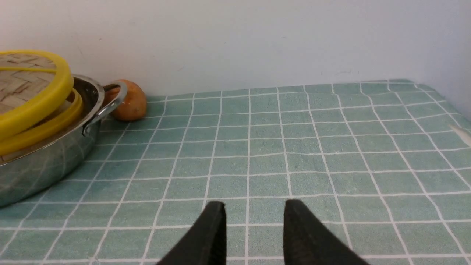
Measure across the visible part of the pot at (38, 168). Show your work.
True size ≈ 18.6 cm
Edges: (5, 205), (105, 85)
Size in the image = √((105 − 5)² + (205 − 85)²) = 156 px
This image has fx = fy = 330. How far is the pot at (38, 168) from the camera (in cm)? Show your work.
Distance from the camera = focal length × true size / size in the image = 330 × 18.6 / 156 = 39.3 cm
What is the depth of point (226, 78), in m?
0.584
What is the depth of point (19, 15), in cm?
53.0
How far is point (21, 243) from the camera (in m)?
0.335
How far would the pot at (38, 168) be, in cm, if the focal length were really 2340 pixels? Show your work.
Distance from the camera = focal length × true size / size in the image = 2340 × 18.6 / 156 = 279.0 cm
